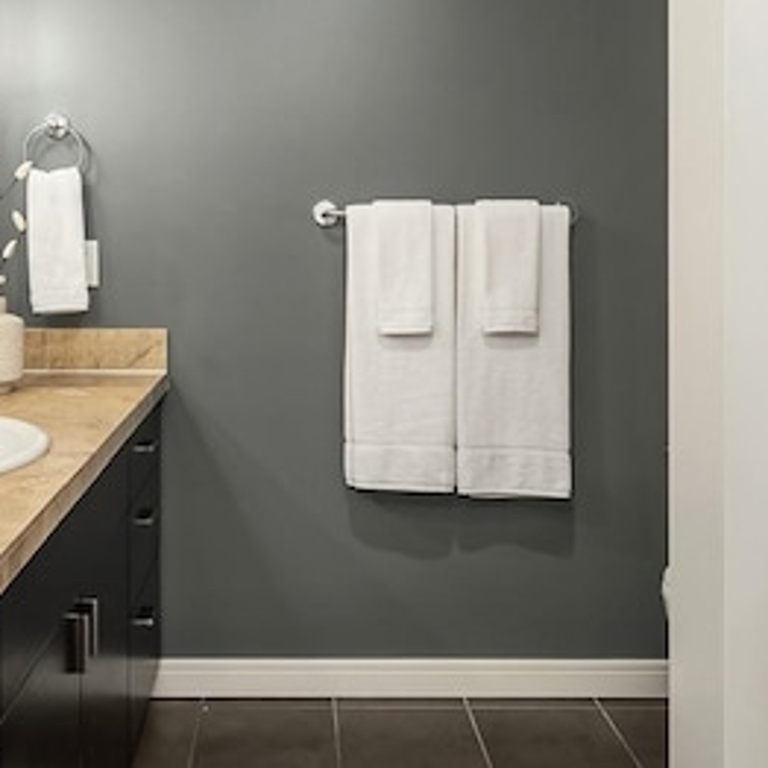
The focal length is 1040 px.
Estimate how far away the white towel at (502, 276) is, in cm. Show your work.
Edge pixels: (506, 199), (506, 337)
Real span ~ 34.9 cm
Span in pixels = 337 - 199 = 138 px
Depth = focal length * real span / span in pixels = 1040 * 34.9 / 138 = 263.0 cm
